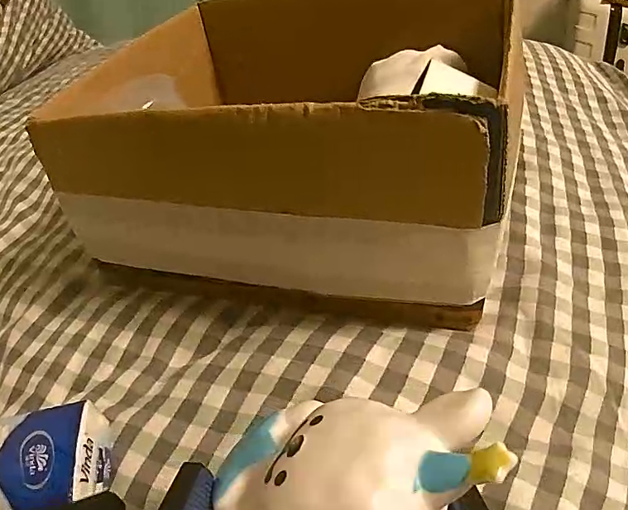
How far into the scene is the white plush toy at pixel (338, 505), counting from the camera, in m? 0.083
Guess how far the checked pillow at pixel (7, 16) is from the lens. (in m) 0.560
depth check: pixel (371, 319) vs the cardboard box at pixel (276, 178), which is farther pixel (371, 319)
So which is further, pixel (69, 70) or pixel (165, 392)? pixel (69, 70)
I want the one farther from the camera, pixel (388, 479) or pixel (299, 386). pixel (299, 386)
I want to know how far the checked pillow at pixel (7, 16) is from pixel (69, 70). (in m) 0.133
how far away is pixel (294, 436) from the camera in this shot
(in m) 0.101
